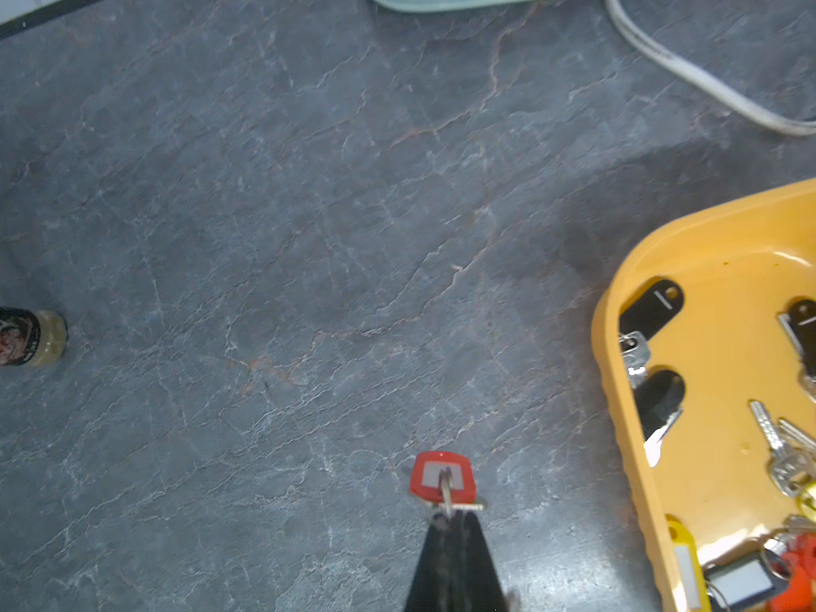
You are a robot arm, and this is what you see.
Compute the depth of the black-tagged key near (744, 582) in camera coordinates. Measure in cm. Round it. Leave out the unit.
20
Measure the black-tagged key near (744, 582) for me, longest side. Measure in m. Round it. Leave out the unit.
0.04
